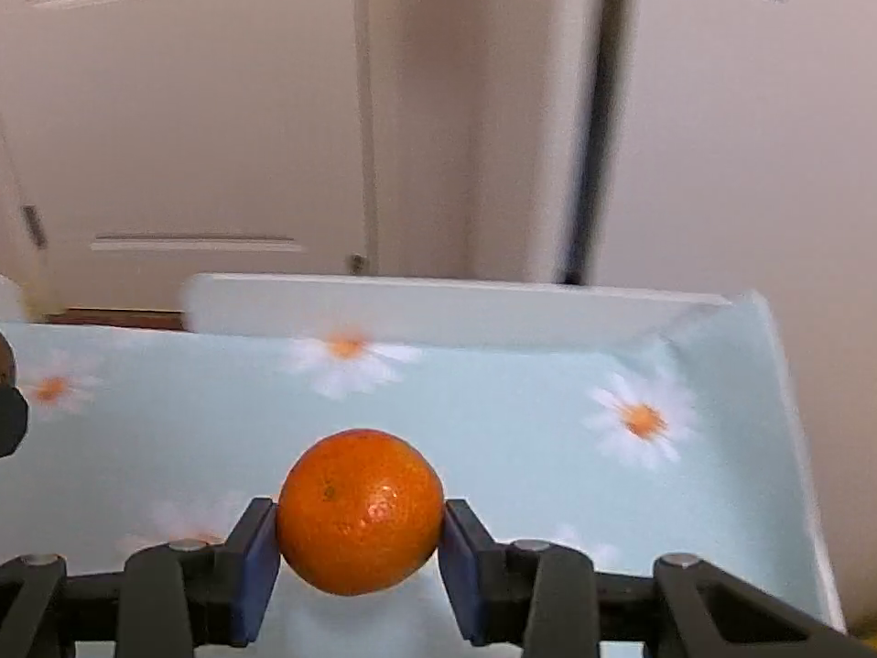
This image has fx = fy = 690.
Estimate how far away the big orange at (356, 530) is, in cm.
14.0
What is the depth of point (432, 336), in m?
0.330
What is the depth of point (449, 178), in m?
1.216
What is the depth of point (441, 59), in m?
1.055
